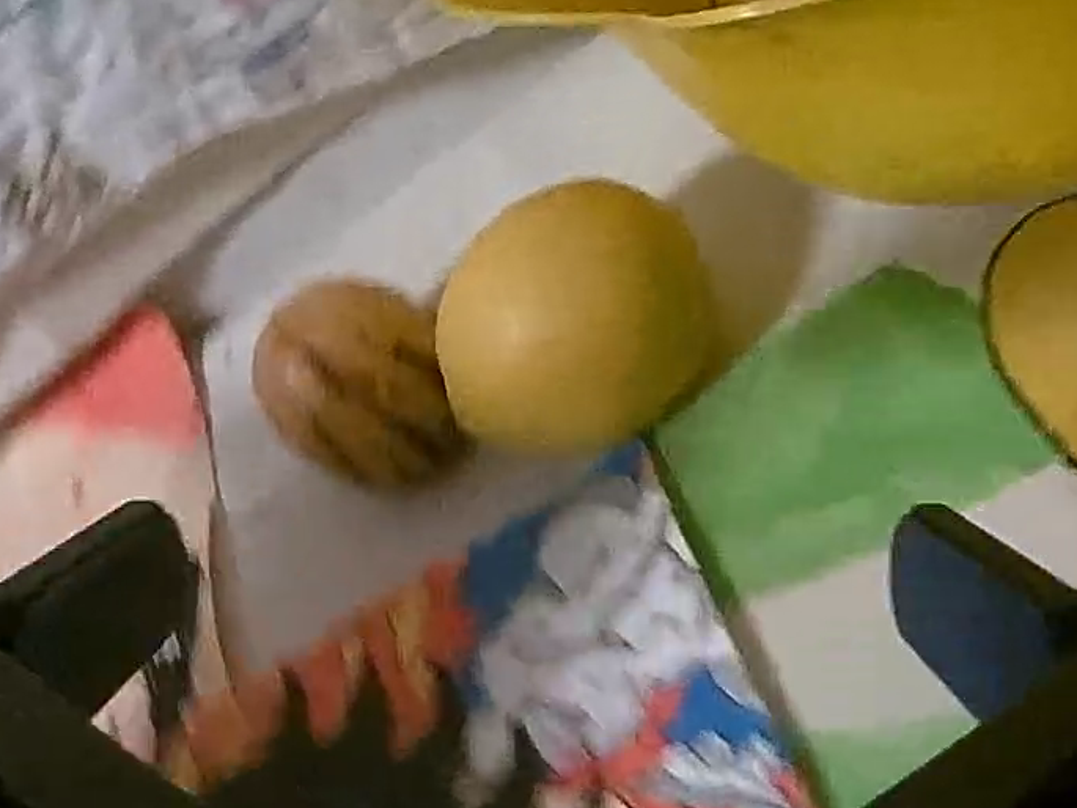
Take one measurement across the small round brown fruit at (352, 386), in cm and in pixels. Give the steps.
True size ≈ 5.1 cm
Edge pixels: (323, 282), (381, 488)
Size in pixels = √((381 − 323)² + (488 − 282)²) = 214 px
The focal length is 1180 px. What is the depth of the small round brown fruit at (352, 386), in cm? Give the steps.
Depth = focal length × true size ÷ size in pixels = 1180 × 5.1 ÷ 214 = 28.1 cm
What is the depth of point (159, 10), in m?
0.294
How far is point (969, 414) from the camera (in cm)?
21.2
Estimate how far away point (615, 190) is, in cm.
24.3
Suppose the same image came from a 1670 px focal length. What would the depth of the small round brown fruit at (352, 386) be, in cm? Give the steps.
Depth = focal length × true size ÷ size in pixels = 1670 × 5.1 ÷ 214 = 39.8 cm
